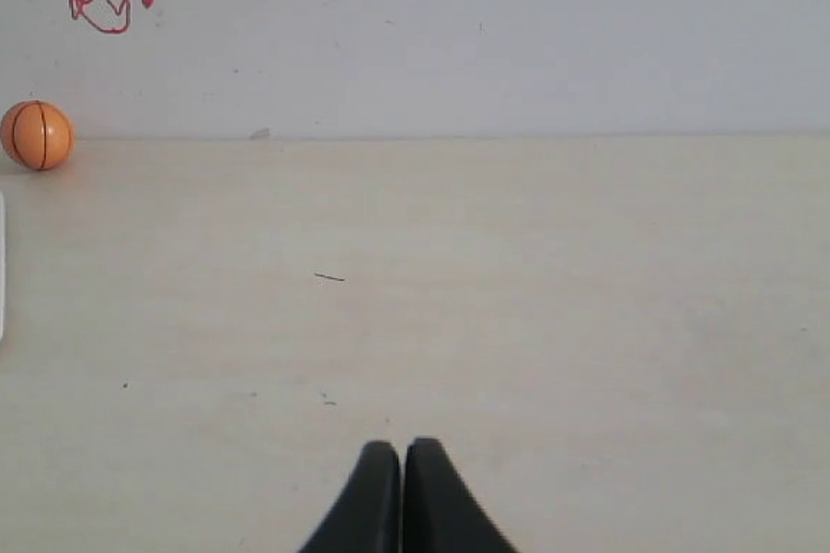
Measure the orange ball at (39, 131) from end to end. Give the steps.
Physical size ≈ 5.8 cm
Opposite edges: (13, 159), (60, 111)
Size in the image = √((60 − 13)² + (159 − 111)²) = 67 px
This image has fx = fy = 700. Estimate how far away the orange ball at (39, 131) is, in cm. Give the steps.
Distance from the camera = focal length × physical size ÷ size in the image = 700 × 5.8 ÷ 67 = 60.6 cm
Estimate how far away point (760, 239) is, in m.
0.507
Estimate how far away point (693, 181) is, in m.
0.584
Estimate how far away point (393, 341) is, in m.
0.431
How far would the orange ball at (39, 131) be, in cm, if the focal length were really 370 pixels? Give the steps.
Distance from the camera = focal length × physical size ÷ size in the image = 370 × 5.8 ÷ 67 = 32.0 cm
